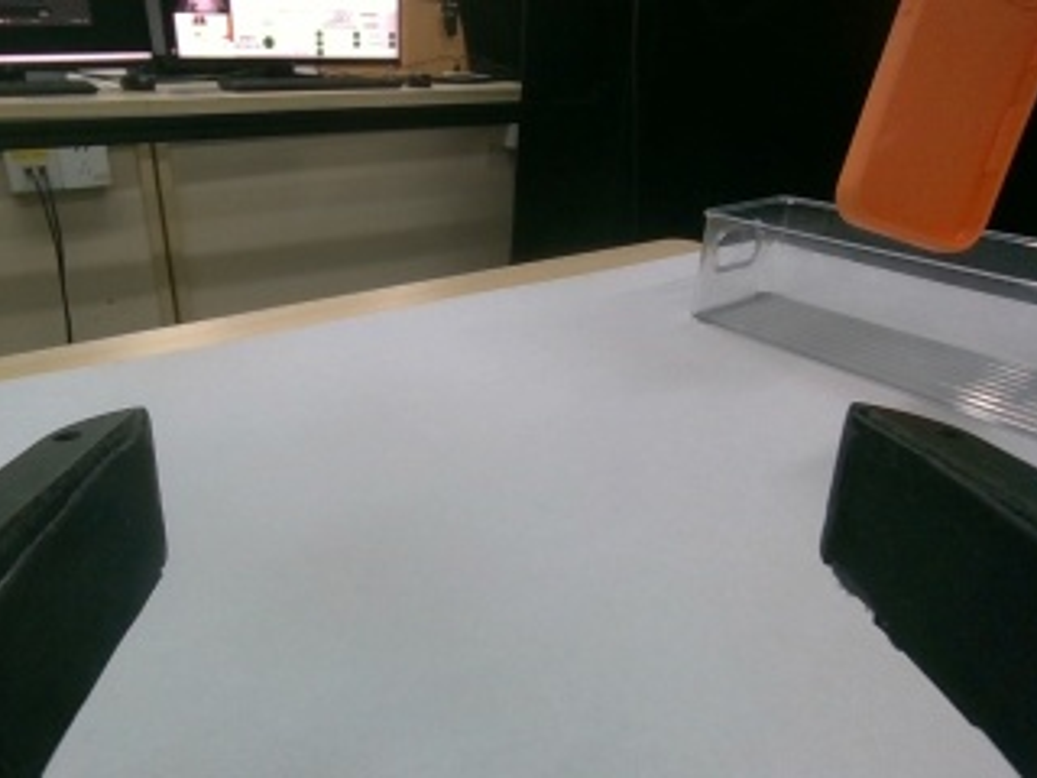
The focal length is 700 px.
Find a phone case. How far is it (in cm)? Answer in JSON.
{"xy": [973, 47], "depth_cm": 29.8}
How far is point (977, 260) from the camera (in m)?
0.411
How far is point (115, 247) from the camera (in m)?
1.368
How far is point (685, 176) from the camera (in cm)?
136.6
